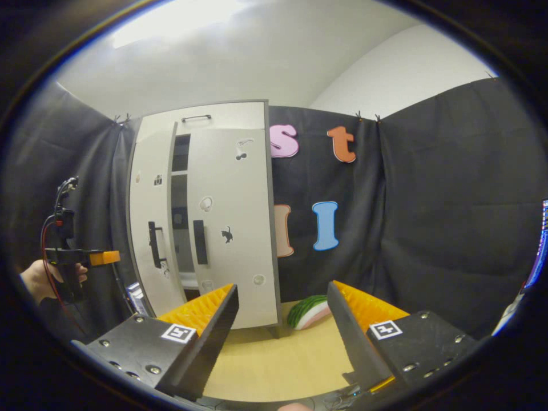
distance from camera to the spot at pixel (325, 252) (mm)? The depth is 1003 millimetres.
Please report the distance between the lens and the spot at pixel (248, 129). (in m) Roughly 0.57 metres.
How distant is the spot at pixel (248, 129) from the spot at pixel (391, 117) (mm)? roughly 1084 millimetres
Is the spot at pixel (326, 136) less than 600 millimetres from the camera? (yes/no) no
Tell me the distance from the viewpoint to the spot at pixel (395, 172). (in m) Estimated at 0.97 metres.
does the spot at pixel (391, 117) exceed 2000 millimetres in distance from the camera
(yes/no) no
